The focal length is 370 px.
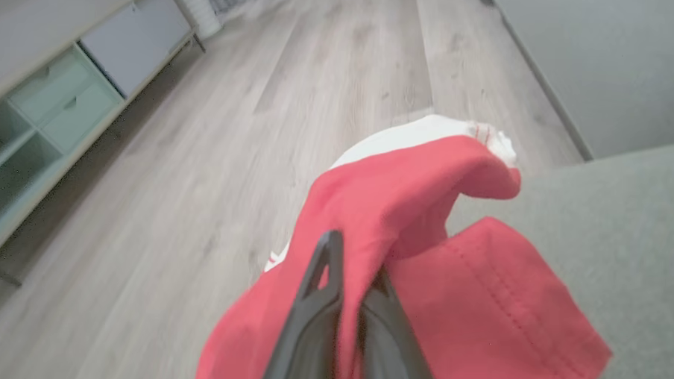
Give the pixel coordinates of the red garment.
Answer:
[485,315]

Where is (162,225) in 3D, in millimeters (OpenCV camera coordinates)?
(-572, 120, 1200)

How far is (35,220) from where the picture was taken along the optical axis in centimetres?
165.4

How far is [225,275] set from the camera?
91.8 centimetres

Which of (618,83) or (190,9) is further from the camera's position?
(190,9)

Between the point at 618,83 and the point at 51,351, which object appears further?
the point at 51,351

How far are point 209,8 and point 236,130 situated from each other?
71.98 inches

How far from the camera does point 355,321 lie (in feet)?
0.248

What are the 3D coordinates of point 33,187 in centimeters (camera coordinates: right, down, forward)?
(-122.1, -0.8, 145.2)

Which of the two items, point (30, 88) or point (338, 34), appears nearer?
point (30, 88)

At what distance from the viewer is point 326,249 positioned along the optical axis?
0.093m

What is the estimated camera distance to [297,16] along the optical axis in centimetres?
237.7

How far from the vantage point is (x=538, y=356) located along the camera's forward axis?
94 millimetres

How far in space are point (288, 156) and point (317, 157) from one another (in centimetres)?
12.0

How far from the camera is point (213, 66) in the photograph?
2.317m

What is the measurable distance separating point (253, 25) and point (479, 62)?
6.450 feet

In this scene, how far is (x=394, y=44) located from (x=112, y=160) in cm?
145.1

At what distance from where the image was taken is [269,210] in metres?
1.041
